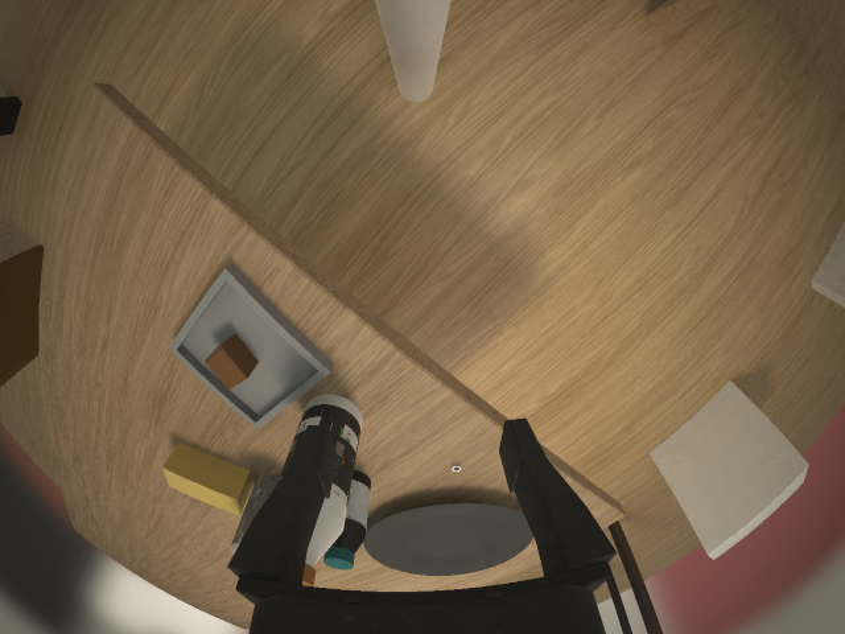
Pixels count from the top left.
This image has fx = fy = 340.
fingertips—the tray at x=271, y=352 distance in inches? No need to be exact. -> About 8 inches.
In the end effector's frame, what displacement reaches the block at x=207, y=478 in inches? No need to be exact. -> Left by 10 inches, down by 9 inches and forward by 5 inches.
What's the offset between my fingertips and the plate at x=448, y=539, per axis of my own frame in inches? No need to be exact. -> Right by 2 inches, down by 15 inches and forward by 5 inches.
How far away does pixel x=71, y=222 sit from the point where this was shot in inches? No need to be exact. -> About 9 inches.
How far is pixel x=387, y=437 from where the fingertips are in inches? No need to be exact. -> About 8 inches.
Report the horizontal and vertical correction that brings the gripper in line with pixel x=275, y=453. Answer in inches. No need to be exact. -> Left by 6 inches and down by 8 inches.
Tell me how far into the scene the block at x=231, y=362 sits, measured from the camera. Answer in inches. No need to be exact. -> About 10 inches.
